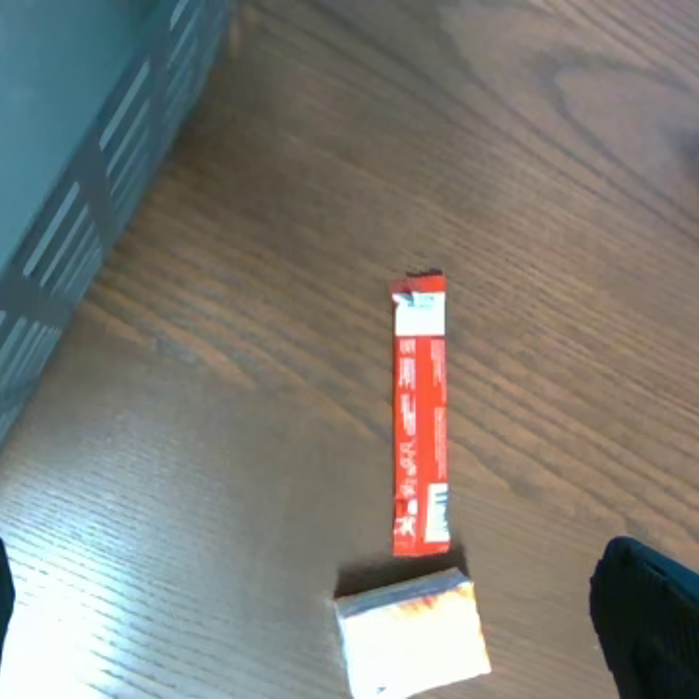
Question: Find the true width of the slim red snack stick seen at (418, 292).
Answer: Roughly 2.9cm.

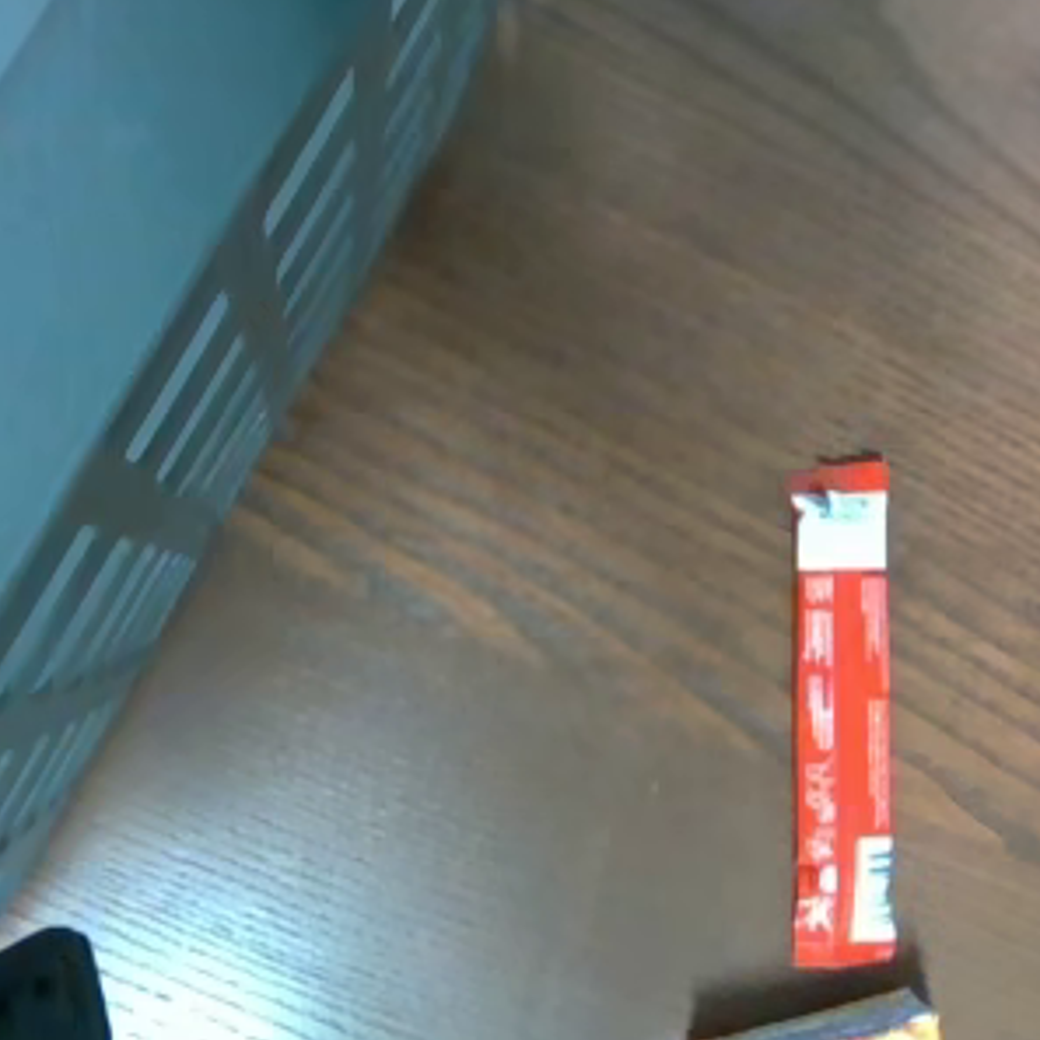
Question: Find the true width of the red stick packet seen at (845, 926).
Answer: Roughly 2.8cm.

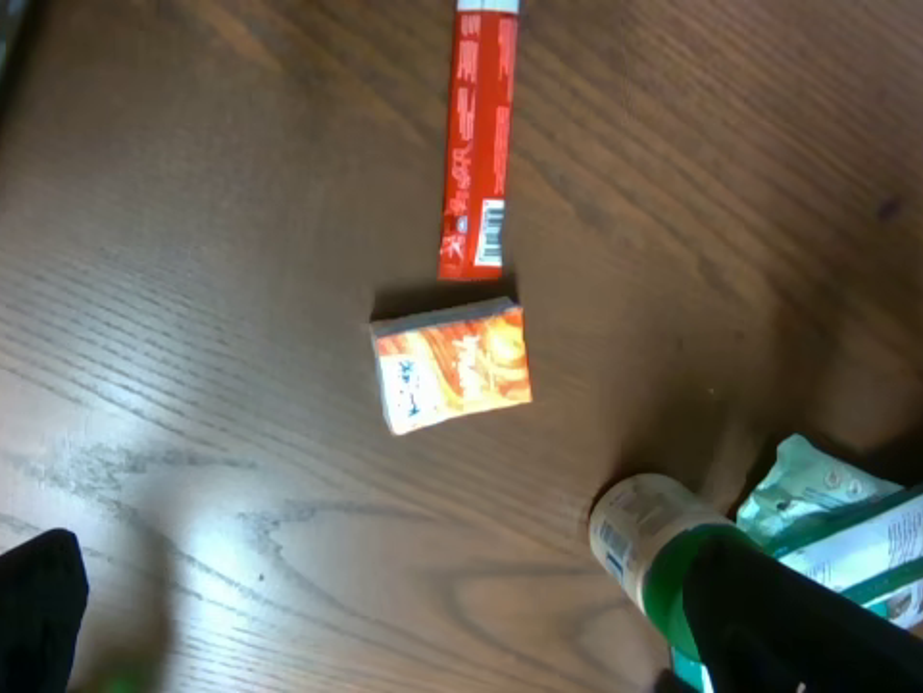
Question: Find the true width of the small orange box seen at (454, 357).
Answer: Roughly 7.2cm.

